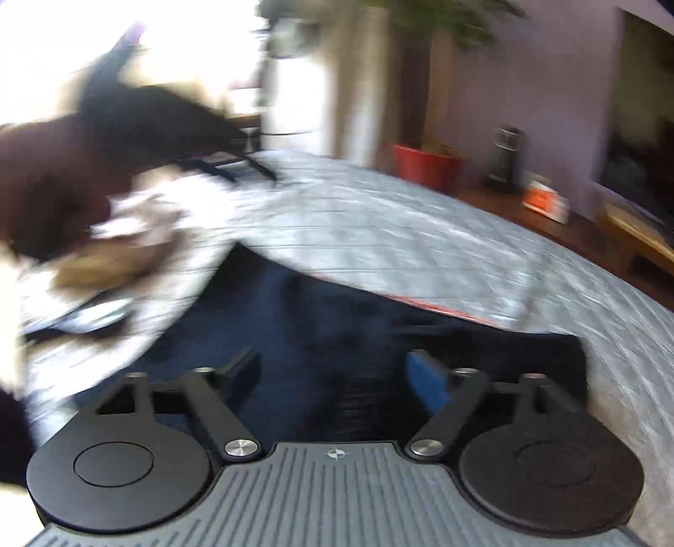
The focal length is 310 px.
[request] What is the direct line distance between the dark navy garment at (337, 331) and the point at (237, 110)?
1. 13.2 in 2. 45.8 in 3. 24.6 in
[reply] 2
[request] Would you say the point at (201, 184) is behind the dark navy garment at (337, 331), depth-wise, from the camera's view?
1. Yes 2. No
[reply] 1
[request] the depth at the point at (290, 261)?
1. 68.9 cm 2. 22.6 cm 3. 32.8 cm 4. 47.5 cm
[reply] 3
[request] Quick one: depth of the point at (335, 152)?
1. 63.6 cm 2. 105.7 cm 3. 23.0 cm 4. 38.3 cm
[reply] 2
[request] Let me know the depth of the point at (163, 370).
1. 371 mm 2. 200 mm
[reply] 2
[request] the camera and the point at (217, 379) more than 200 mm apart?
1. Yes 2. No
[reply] 2
